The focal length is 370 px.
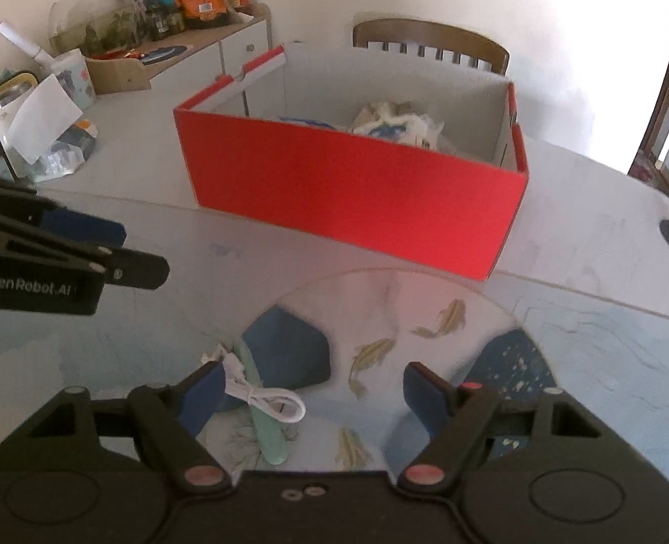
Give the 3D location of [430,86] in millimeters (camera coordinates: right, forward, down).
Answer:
(110, 379, -210)

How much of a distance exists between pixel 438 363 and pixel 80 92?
764mm

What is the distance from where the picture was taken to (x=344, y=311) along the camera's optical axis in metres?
0.276

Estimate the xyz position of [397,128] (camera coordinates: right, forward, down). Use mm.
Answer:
(51, 281, -114)

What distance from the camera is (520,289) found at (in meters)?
0.290

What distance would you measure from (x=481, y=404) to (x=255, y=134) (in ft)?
0.793

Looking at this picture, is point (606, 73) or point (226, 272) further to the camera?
point (606, 73)

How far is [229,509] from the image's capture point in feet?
0.152

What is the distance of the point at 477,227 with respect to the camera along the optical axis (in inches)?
10.03

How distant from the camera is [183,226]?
336 millimetres

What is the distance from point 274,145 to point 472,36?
0.924 meters

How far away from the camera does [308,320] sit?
0.271 m

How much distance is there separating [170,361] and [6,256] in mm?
174

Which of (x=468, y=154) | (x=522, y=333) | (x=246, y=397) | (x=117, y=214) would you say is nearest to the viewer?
(x=246, y=397)

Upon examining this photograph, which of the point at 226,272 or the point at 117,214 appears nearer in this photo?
the point at 226,272

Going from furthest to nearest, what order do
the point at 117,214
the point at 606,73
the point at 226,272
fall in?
the point at 606,73, the point at 117,214, the point at 226,272

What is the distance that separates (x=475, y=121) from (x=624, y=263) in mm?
232

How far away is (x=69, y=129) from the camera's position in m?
0.409

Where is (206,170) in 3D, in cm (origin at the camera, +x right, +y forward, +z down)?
(-11.3, 31.1, -9.1)

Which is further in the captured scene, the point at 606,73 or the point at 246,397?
the point at 606,73

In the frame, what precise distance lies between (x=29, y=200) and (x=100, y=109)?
57.9 cm

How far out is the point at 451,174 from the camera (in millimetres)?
230

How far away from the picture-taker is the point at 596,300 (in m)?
0.282
